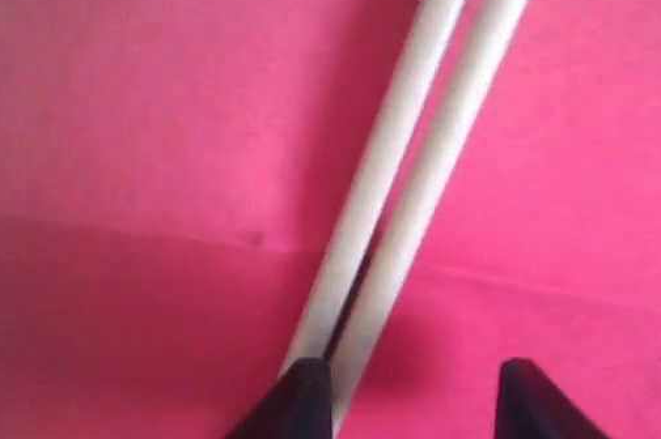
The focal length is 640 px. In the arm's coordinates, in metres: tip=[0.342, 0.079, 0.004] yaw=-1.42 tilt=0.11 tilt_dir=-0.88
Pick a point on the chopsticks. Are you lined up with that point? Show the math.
Chopsticks: at (397, 135)
Where the gripper would land: (410, 368)
Gap right in the picture ≈ -0.004 m
Gap up in the picture ≈ 0.048 m
Picture right, in the arm's axes = (cos(yaw), sin(yaw)) = (cos(-1.42), sin(-1.42)) = (0.150, -0.989)
Picture up, in the arm's axes = (-sin(yaw), cos(yaw)) = (0.989, 0.150)
Move = gap right × picture right + gap up × picture up = -0.004 × (0.150, -0.989) + 0.048 × (0.989, 0.150) = (0.047, 0.011) m
Target = tip + move = (0.342, 0.079) + (0.047, 0.011) = (0.389, 0.090) m
Length of the move = √(0.047² + 0.011²) = 0.048 m
Lined up (within 0.02 m)? 0.048 ≥ 0.02, so no
